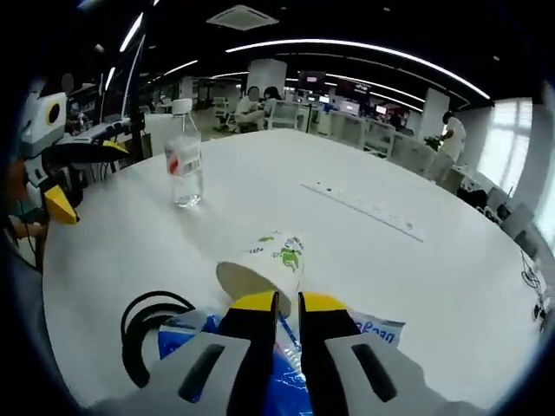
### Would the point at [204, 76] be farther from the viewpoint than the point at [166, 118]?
yes

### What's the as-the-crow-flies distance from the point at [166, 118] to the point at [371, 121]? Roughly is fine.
About 2.9 metres, straight-line.

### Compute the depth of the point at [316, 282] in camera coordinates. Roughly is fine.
The depth is 0.2 metres.

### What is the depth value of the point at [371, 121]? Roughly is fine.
I'd say 2.5 metres.

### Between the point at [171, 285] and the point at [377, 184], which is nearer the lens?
It looks like the point at [171, 285] is nearer.

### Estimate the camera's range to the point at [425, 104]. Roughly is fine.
That's 3.4 metres.

